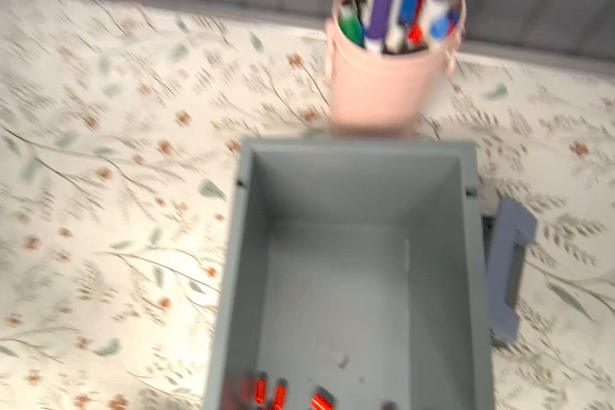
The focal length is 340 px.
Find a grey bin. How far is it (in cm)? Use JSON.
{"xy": [354, 303], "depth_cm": 30.4}
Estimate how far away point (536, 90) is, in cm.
34.9
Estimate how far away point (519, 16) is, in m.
0.359
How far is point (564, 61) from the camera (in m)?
0.355
